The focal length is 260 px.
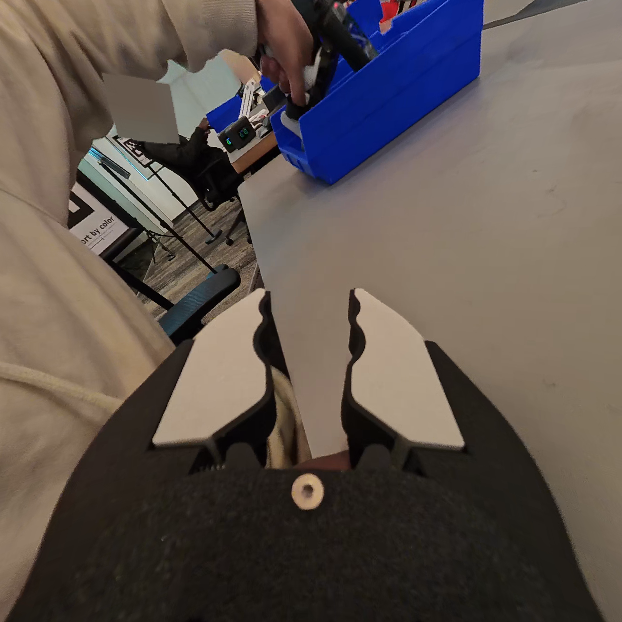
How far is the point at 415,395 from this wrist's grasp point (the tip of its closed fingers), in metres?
0.084

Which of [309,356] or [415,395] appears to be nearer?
[415,395]

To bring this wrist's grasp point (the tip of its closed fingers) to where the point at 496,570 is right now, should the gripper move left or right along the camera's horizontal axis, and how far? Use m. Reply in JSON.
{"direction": "right", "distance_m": 0.029}

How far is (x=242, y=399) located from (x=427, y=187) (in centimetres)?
30.1

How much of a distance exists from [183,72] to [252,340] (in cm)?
539.0

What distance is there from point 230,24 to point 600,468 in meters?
0.515

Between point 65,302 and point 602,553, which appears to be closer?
point 602,553

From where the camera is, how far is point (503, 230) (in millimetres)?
199

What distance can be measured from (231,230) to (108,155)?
3265mm

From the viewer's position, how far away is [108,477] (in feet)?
0.179

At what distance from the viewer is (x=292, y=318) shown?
0.263m

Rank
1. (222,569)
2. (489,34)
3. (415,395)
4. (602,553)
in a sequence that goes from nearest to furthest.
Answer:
1. (222,569)
2. (415,395)
3. (602,553)
4. (489,34)

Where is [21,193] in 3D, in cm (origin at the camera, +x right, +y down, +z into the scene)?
(-27.8, -11.3, 25.1)

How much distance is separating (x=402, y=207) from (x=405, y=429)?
0.889ft

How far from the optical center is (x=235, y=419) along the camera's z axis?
0.216 ft

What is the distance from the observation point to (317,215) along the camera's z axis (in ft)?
1.235

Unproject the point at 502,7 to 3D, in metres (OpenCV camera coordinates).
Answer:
(0.387, -0.614, 0.527)

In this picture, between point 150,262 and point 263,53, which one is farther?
point 150,262

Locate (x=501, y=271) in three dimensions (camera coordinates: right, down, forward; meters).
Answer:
(0.132, -0.027, 0.180)

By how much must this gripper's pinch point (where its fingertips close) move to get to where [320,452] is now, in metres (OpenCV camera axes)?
(0.007, 0.100, 0.023)

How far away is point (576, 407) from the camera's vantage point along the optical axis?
0.120 m

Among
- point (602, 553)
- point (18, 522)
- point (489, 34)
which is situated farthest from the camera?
point (489, 34)

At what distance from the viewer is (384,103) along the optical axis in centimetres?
36.3

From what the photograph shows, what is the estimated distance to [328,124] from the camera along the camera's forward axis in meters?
0.354

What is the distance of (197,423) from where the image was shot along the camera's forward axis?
6.5cm

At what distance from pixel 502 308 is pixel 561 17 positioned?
51.6 centimetres

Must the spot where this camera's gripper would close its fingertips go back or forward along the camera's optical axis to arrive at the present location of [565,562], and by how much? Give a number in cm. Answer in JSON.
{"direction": "back", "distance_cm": 9.9}
